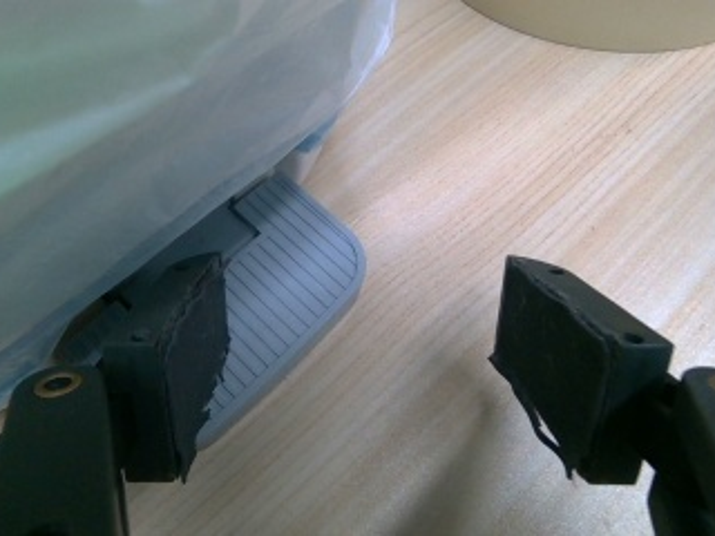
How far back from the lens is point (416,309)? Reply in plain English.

The camera sees point (416,309) at a depth of 0.128 m.

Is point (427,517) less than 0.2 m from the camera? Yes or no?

yes

